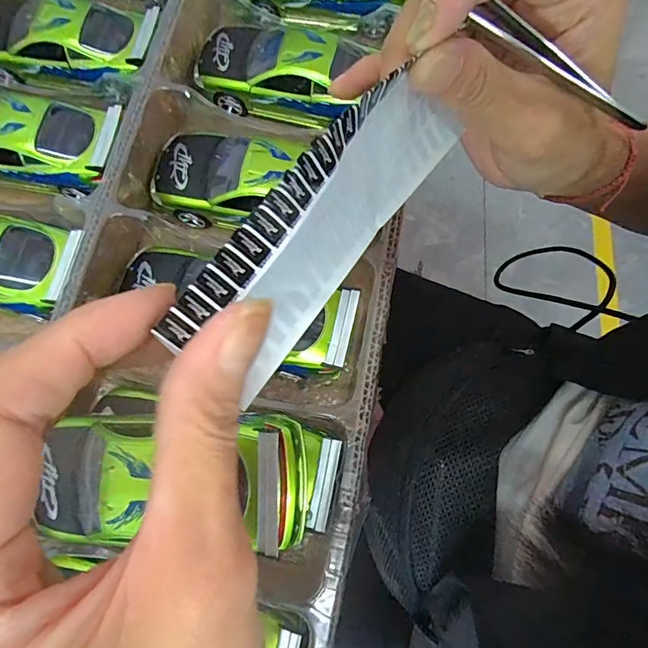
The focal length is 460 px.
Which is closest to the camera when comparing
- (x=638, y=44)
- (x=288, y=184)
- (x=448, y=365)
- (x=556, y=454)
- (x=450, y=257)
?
(x=288, y=184)

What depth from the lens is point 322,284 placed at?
155 millimetres

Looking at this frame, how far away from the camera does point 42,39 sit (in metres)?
0.276

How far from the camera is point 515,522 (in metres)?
0.328

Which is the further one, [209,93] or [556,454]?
[556,454]

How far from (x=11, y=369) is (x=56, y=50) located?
10.97 inches

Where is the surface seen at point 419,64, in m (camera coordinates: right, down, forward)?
(0.030, -0.080, 0.140)

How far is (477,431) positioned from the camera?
1.311 feet

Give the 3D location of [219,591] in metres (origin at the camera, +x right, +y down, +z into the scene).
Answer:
(-0.021, 0.053, 0.091)

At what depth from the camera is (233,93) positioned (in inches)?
11.23

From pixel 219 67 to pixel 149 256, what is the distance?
130mm

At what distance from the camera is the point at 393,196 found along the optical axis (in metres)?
0.168

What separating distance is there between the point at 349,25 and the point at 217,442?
31.9cm

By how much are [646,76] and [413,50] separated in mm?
1511

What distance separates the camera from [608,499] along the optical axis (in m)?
0.243

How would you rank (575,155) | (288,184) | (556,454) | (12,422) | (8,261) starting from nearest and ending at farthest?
1. (12,422)
2. (288,184)
3. (575,155)
4. (8,261)
5. (556,454)

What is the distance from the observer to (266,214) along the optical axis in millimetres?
119

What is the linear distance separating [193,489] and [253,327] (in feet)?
0.122

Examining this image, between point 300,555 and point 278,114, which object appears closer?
point 300,555

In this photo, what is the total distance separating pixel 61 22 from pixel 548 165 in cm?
29.0

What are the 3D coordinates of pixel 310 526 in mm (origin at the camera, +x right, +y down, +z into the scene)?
(-6, 91, 206)

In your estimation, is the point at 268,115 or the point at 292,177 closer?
the point at 292,177

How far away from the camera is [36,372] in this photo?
0.289ft
